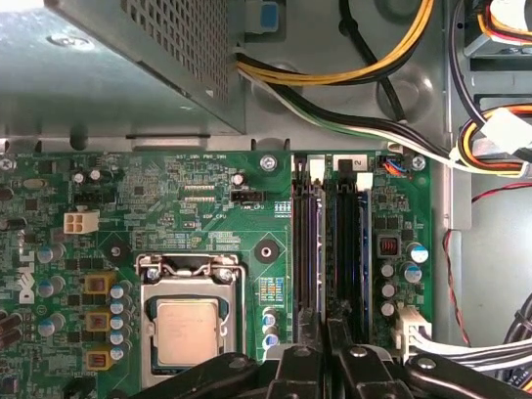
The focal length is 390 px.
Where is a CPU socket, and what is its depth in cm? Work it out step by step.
Location: (194, 319)
Edge pixels: (142, 321), (245, 317)
Apparent span = sqrt((245 - 142)**2 + (321 - 317)**2) = 103 px
Actual span ~ 4.9 cm
Distance from the camera = focal length * actual span / apparent span = 390 * 4.9 / 103 = 18.6 cm
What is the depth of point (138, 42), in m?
0.076
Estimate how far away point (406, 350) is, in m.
0.164
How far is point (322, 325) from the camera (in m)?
0.141
